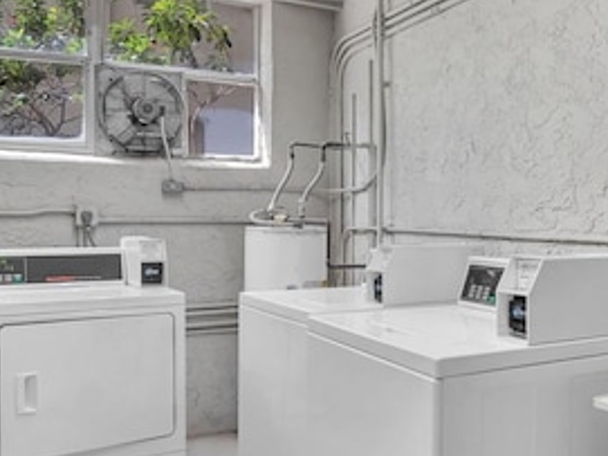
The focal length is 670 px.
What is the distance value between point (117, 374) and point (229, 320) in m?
1.46

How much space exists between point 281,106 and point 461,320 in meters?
2.59

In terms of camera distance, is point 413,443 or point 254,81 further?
point 254,81

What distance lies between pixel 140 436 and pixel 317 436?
1067mm

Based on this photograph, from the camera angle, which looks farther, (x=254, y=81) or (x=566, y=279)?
(x=254, y=81)

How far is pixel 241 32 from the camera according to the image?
4445 millimetres

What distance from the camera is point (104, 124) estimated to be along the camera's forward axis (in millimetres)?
3986

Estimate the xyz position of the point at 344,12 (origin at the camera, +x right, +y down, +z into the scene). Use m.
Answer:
(0.28, -1.40, 4.39)

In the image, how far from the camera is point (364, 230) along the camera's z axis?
4018 mm

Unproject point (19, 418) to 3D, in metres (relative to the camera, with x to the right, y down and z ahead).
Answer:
(-1.06, 0.72, 2.61)

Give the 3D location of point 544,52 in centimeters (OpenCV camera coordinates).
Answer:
(98, -71, 266)

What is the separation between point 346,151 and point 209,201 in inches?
36.2

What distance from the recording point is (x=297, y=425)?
2.36m

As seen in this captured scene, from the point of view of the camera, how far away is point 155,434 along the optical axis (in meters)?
2.85

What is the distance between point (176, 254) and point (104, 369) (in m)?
1.40

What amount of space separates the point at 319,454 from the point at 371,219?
210 cm

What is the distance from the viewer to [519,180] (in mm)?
2798

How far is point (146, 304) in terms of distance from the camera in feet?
9.38

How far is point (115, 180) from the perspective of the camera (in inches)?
155

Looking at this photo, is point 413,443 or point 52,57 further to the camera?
point 52,57

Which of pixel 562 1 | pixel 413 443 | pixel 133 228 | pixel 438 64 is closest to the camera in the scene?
pixel 413 443

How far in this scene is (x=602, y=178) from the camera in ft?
7.83

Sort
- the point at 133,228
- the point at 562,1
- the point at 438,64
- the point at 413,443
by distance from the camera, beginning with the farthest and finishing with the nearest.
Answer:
1. the point at 133,228
2. the point at 438,64
3. the point at 562,1
4. the point at 413,443
